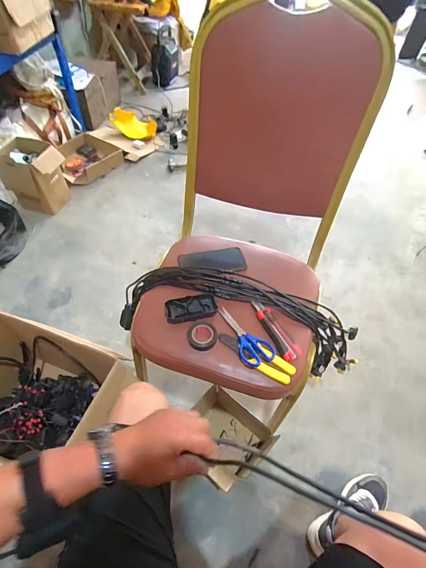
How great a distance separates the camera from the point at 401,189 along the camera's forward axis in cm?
161.2

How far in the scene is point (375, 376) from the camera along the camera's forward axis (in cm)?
104.8

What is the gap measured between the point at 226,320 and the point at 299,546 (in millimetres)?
632

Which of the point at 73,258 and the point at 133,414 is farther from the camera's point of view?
the point at 73,258

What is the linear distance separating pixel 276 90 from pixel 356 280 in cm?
88.6

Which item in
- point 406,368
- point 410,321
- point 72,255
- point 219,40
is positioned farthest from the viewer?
point 72,255

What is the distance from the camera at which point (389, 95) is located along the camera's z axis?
2333 mm

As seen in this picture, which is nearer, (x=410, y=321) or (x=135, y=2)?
(x=410, y=321)

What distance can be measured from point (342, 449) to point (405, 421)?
0.736ft

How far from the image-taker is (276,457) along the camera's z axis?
920mm

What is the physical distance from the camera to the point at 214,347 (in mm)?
635

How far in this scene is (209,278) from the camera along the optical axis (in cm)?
70.9

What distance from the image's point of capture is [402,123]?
7.067 feet

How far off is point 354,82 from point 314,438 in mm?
912

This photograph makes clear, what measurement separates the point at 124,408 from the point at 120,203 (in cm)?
127.2

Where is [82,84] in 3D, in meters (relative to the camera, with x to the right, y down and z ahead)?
(-0.742, -1.110, 1.814)

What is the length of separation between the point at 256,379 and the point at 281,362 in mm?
59

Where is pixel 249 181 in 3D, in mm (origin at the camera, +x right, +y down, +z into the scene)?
(89, -254, 834)

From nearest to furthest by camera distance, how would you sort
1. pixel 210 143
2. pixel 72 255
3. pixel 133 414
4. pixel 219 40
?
pixel 133 414, pixel 219 40, pixel 210 143, pixel 72 255

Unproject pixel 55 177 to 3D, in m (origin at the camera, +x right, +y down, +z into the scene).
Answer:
(-0.721, -0.473, 1.423)

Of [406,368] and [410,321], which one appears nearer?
[406,368]

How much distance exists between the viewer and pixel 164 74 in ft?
7.163

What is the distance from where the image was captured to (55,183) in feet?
4.728
